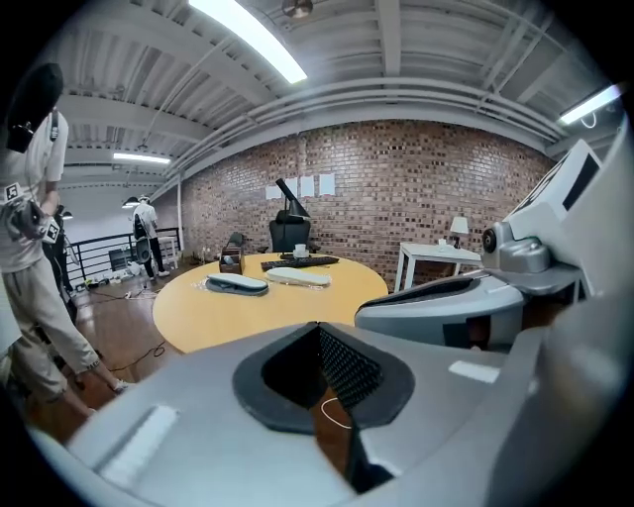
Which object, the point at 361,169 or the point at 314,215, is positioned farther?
the point at 314,215

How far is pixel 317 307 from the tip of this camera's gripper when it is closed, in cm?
32.7

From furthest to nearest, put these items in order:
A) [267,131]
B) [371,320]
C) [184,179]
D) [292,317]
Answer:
[184,179]
[267,131]
[292,317]
[371,320]

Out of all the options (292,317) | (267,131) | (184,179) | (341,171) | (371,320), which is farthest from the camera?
(184,179)

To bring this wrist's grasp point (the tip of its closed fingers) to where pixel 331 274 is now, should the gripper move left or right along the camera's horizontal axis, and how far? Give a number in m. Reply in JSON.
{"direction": "right", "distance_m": 0.068}

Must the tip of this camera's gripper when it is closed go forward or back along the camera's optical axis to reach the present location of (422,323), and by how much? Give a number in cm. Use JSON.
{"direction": "back", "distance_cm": 4.4}

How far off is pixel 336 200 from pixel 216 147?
2747mm

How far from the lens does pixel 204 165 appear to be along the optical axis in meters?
2.778

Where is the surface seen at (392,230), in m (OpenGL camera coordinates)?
(0.973, 0.264, -1.746)

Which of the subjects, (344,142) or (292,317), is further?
(344,142)

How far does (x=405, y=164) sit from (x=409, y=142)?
0.324m

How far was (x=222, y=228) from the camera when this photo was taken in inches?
113.24

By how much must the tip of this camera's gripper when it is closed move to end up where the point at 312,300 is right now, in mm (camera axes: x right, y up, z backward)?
(-17, -103, -348)

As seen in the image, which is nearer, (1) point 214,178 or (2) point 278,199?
(2) point 278,199

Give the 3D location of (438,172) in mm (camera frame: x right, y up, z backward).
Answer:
(1505, 962, -1398)

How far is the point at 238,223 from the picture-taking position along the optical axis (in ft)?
8.766

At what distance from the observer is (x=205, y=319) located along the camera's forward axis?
327mm

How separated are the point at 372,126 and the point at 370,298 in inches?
86.12

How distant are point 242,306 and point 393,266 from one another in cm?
187.7

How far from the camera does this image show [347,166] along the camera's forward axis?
1795mm

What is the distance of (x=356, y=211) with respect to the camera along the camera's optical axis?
1870 millimetres

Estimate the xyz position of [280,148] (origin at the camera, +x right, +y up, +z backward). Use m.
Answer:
(-0.546, 1.644, -2.072)

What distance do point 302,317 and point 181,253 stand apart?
4.618 meters

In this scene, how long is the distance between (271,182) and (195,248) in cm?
304.0

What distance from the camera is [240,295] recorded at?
47.2 centimetres

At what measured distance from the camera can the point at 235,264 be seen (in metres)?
0.647

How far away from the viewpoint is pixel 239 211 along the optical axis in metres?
2.608
